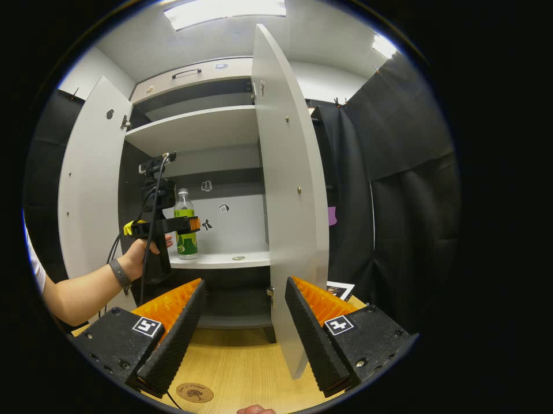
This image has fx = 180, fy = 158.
<question>Is the point at (x=341, y=118) more than 70 in from where the picture was taken?</question>
<answer>Nope</answer>
<question>What's the camera depth reading for the point at (x=344, y=237)? Roughly is fine.</question>
<answer>39 in</answer>
<question>Give an estimate of the distance between the point at (x=180, y=131) and the point at (x=207, y=225). Roughly is fine.</question>
<answer>18 in</answer>
<question>Which is the far one, the point at (x=190, y=276) or the point at (x=117, y=302)?</question>
<answer>The point at (x=190, y=276)</answer>
